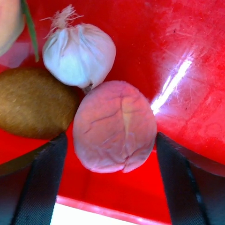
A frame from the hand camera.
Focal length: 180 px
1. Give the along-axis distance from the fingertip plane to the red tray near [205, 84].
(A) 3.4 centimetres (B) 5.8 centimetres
(A)
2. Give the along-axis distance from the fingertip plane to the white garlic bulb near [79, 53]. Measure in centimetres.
1.6 centimetres
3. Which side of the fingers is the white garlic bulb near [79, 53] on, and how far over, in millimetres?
Left: 18 millimetres
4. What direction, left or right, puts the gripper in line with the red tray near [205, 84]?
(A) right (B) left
(A)
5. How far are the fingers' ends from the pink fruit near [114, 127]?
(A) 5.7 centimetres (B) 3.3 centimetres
(B)
